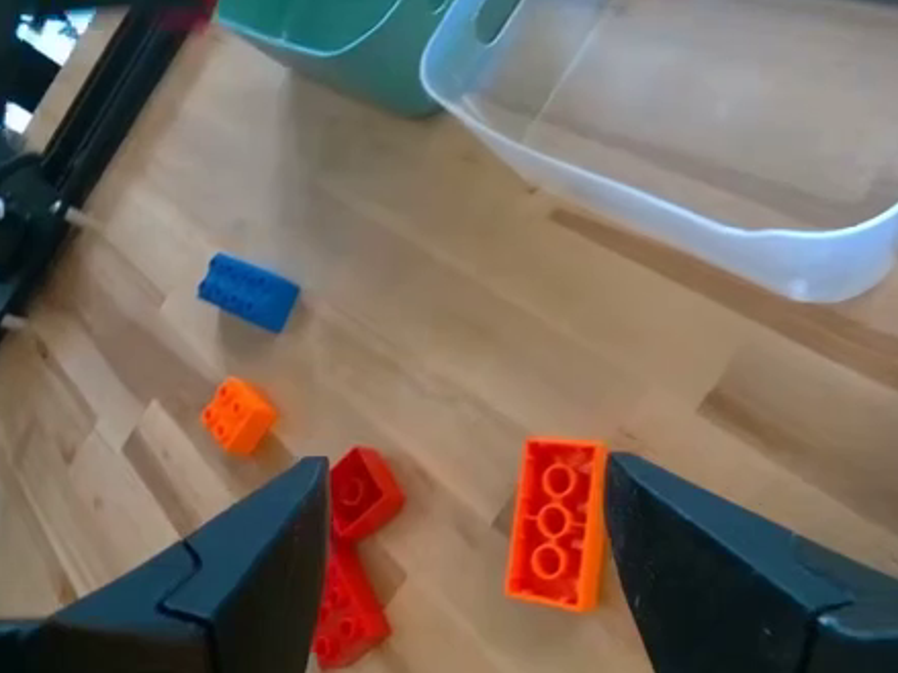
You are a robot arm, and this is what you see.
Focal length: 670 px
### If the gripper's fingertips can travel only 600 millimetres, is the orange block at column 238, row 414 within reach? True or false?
true

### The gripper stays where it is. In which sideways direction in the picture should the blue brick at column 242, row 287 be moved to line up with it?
right

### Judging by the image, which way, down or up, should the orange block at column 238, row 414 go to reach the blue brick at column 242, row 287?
up

